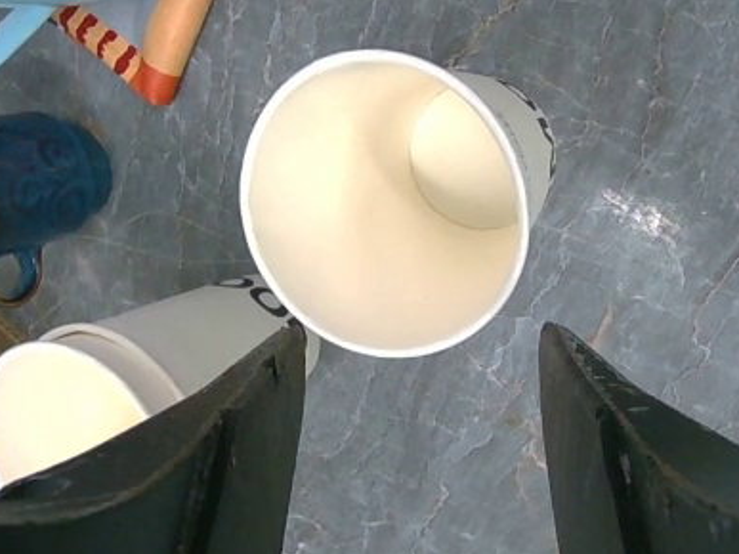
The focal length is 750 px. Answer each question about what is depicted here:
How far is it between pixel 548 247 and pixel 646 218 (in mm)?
41

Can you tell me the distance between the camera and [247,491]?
10.4cm

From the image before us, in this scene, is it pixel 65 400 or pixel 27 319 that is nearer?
pixel 65 400

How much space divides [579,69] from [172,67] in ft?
0.603

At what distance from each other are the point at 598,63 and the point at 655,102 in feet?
0.086

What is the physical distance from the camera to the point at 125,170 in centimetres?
39.0

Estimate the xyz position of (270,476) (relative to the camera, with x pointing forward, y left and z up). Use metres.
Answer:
(0.119, 0.015, -0.031)

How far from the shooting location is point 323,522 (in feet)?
1.325

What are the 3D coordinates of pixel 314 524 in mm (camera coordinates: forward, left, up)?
(407, 29, -131)

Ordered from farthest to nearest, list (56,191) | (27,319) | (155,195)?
(27,319), (155,195), (56,191)

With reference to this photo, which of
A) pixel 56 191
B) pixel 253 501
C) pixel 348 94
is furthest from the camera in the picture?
pixel 56 191

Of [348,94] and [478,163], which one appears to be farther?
[478,163]

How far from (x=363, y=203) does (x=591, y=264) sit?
98 millimetres

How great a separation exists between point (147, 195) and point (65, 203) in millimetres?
41

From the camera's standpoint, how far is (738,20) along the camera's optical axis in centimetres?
25.2

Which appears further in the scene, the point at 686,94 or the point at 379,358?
the point at 379,358

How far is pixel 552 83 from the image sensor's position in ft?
0.941

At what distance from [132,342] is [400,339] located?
10.2 centimetres

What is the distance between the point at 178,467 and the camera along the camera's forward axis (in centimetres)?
8.3

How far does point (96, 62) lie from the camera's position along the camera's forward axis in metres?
0.378

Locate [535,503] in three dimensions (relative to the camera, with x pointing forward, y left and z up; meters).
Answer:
(0.346, -0.077, -0.105)

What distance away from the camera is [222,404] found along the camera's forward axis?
0.104m

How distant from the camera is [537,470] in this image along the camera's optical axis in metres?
0.340
